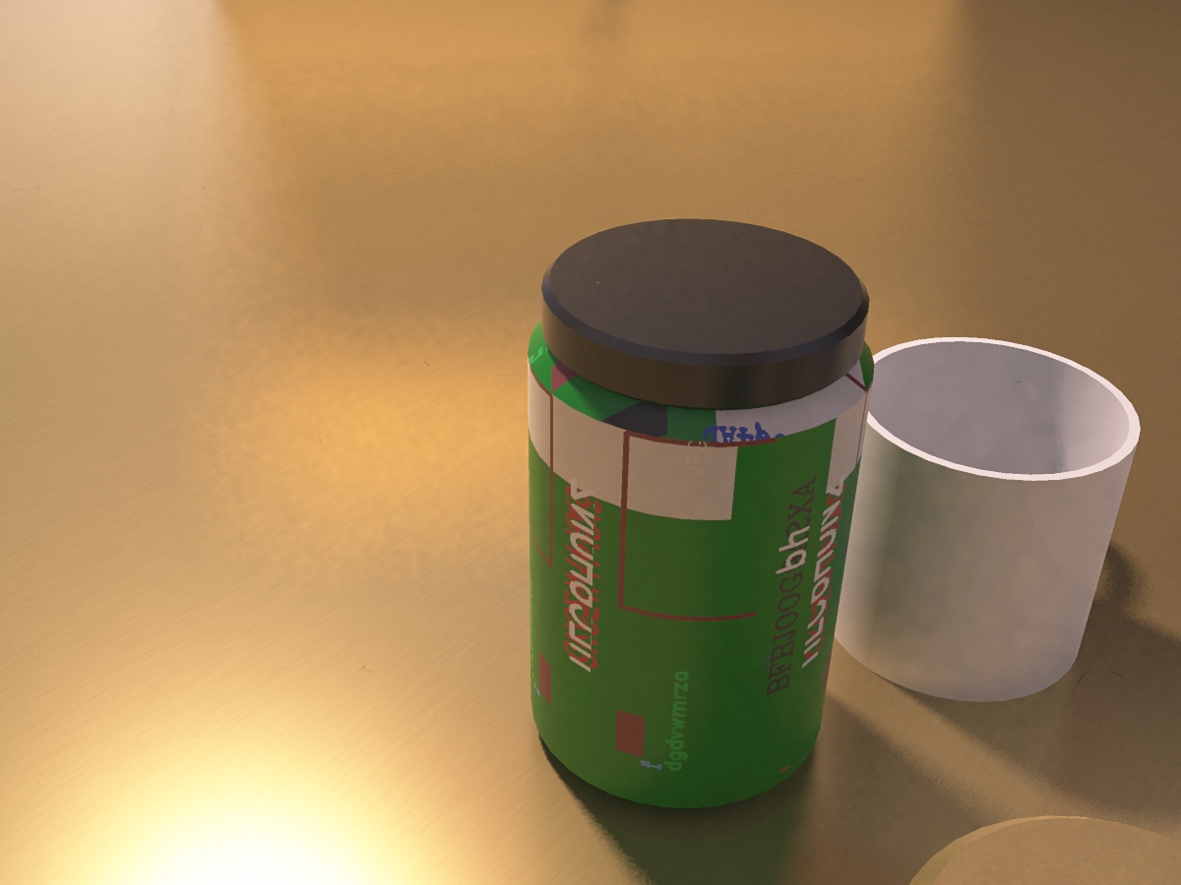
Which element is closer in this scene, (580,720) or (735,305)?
(735,305)

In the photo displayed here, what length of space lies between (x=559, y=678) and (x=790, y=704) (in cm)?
6.4

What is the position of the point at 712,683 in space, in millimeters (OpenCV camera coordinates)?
(32, 63, 344)

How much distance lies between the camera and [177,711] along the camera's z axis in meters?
0.41

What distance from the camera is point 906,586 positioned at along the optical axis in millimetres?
402

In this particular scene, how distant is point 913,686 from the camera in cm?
41.8

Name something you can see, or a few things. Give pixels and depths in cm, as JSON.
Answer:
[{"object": "mug", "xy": [976, 540], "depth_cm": 38.3}]

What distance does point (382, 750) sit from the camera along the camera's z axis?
393mm

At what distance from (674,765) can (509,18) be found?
857 millimetres

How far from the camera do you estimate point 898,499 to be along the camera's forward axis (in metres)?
0.39

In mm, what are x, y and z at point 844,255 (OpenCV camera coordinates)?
(135, -100, 701)

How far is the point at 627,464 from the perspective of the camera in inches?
12.29

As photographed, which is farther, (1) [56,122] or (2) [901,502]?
(1) [56,122]

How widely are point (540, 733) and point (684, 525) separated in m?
0.11

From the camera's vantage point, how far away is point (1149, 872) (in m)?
0.22

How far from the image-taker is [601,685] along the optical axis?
35.3 centimetres

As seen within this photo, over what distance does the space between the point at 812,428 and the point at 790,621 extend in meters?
0.06

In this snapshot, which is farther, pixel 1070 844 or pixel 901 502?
pixel 901 502
